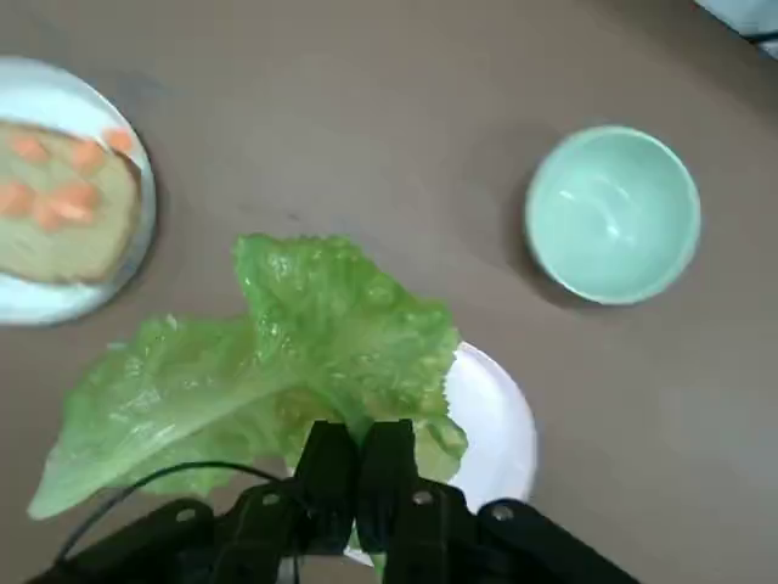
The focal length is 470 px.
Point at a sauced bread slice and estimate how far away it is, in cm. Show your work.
Position in the image: (55, 213)
Endpoints: (69, 136), (69, 282)
Size in the image = 282 − 136 = 146 px
Actual size ≈ 10.5 cm
Distance = focal length × actual size ÷ size in the image = 470 × 10.5 ÷ 146 = 33.8 cm
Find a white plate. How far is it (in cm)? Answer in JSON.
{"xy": [137, 250], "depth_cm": 34.4}
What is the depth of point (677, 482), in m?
0.385
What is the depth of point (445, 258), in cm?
37.0
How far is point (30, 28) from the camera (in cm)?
34.9
